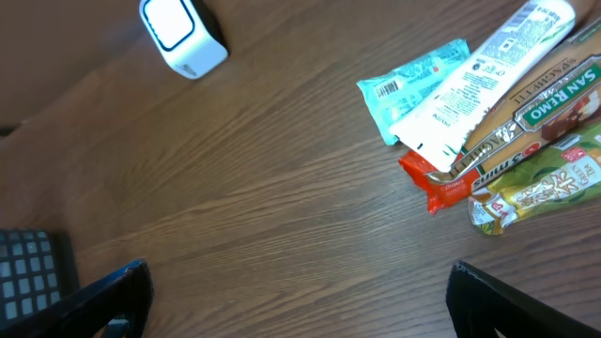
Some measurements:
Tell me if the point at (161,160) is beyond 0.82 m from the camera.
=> no
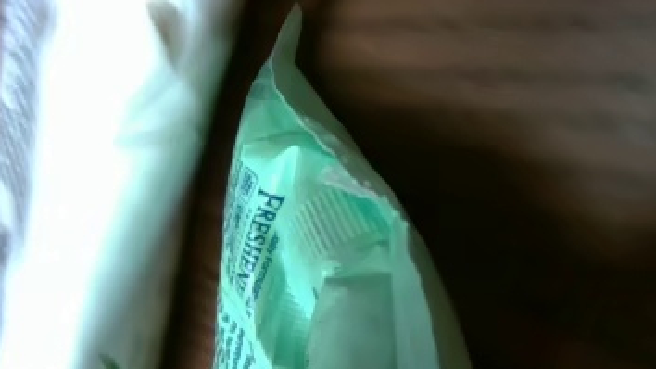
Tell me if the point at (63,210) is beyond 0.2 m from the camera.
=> no
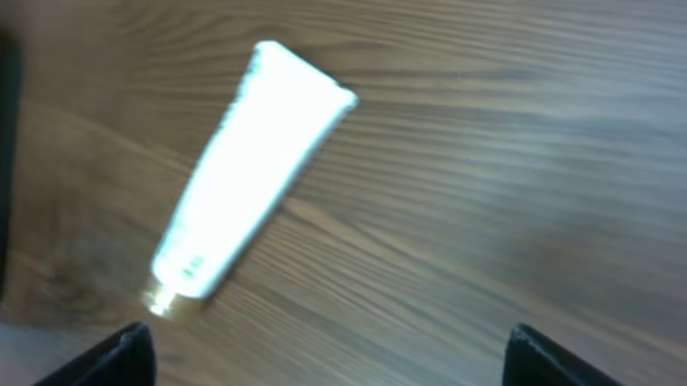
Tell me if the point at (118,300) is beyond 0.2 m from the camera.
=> yes
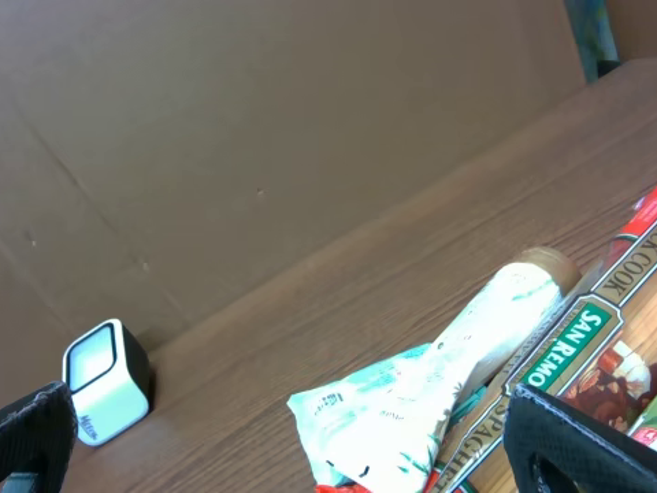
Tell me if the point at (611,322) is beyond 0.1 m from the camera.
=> yes
